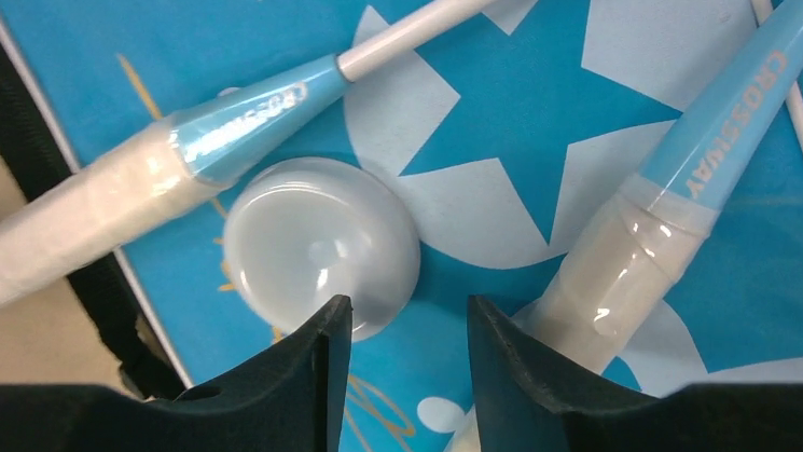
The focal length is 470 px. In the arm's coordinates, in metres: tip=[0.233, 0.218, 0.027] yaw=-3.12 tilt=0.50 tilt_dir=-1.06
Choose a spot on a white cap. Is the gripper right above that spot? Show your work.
White cap: at (320, 234)
Going straight down, the gripper lands at: (409, 303)
Gap right in the picture ≈ -0.028 m
Gap up in the picture ≈ 0.023 m
Picture right, in the arm's axes = (cos(yaw), sin(yaw)) = (cos(-3.12), sin(-3.12)) = (-1.000, -0.022)
Picture up, in the arm's axes = (-sin(yaw), cos(yaw)) = (0.022, -1.000)
Move = gap right * picture right + gap up * picture up = -0.028 * (-1.000, -0.022) + 0.023 * (0.022, -1.000) = (0.029, -0.022) m
Target = tip + move = (0.233, 0.218) + (0.029, -0.022) = (0.262, 0.196) m
Distance to move = sqrt(0.029^2 + (-0.022)^2) = 0.036 m
Lined up (within 0.02 m)? 0.036 >= 0.02, so no
